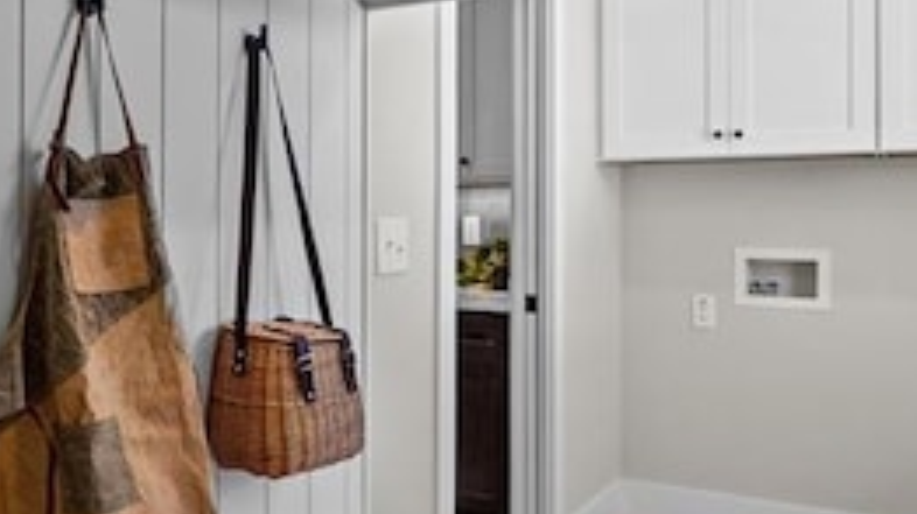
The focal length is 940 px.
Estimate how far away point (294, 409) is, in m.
1.354
